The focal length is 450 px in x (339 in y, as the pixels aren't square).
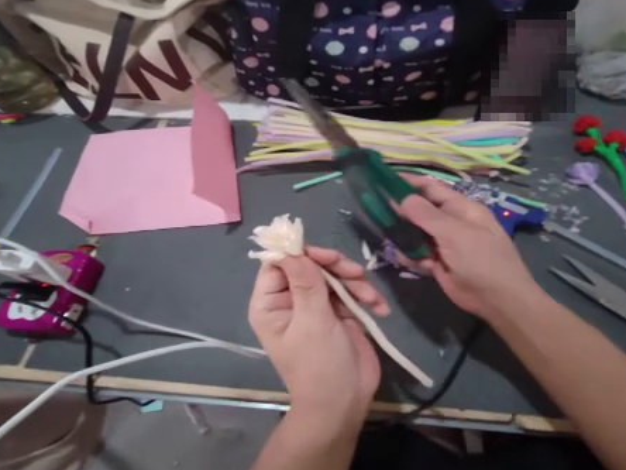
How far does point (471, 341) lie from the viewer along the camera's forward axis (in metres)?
0.40

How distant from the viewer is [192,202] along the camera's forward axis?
499 mm

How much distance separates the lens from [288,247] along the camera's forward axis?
250 millimetres

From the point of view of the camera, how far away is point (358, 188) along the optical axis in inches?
11.40

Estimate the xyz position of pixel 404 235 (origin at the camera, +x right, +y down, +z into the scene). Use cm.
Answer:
(5.9, -0.1, 27.9)

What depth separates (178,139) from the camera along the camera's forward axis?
56.0 cm

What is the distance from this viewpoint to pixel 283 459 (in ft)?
0.90

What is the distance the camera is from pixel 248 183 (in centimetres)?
54.5

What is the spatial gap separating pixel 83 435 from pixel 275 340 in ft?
2.51

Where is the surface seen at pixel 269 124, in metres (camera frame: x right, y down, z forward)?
(-0.051, -0.178, 0.523)

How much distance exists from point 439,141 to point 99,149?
42.8 centimetres

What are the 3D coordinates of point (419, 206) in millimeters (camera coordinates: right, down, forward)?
(77, -27, 310)

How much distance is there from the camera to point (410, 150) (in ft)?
1.63

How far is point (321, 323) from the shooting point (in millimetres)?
254
